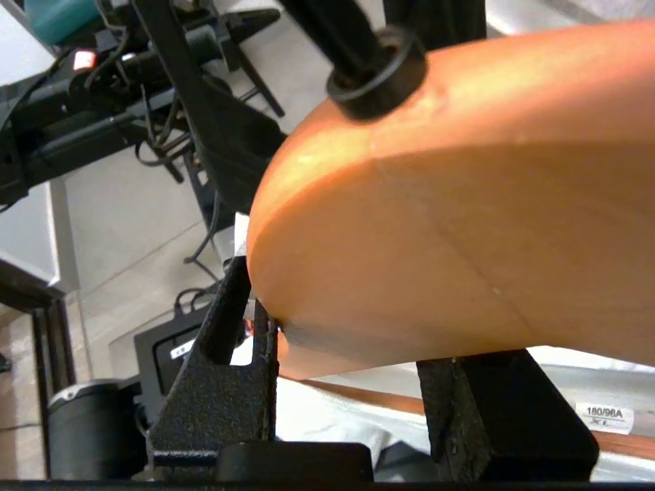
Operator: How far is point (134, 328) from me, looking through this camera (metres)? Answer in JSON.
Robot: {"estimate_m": 1.192}
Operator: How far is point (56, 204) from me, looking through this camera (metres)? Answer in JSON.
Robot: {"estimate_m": 1.461}
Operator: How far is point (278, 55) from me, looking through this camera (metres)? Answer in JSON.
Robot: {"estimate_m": 1.624}
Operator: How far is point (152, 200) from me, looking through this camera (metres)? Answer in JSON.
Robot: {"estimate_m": 1.426}
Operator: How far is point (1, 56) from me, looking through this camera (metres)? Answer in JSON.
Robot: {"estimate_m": 1.305}
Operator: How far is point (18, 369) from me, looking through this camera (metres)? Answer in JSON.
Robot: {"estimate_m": 1.190}
